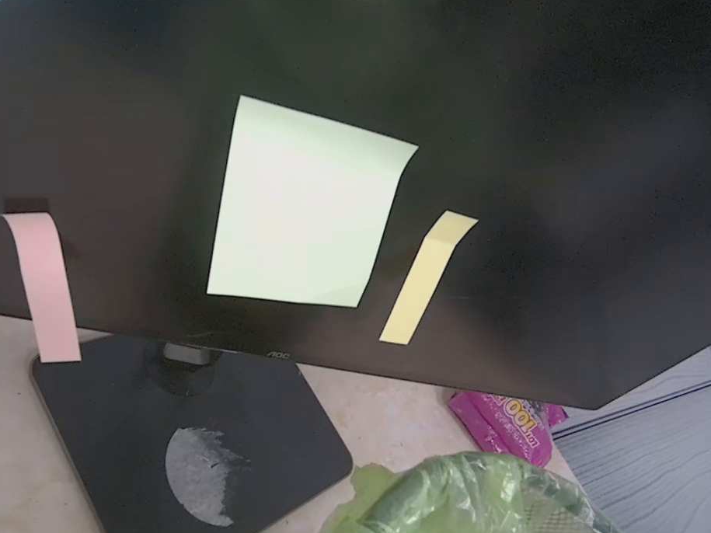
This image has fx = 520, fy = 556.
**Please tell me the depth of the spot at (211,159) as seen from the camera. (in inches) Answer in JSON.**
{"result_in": 8.2}

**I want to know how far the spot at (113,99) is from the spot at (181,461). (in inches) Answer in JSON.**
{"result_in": 12.1}

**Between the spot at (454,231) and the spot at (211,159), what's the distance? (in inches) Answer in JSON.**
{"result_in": 4.8}

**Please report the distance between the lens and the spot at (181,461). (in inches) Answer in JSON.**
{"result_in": 15.8}

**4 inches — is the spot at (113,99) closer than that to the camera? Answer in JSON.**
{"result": false}

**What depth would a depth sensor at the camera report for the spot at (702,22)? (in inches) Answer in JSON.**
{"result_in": 8.6}

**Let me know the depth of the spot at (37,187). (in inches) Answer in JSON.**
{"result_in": 7.9}

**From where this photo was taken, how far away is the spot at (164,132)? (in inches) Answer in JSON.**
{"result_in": 7.7}

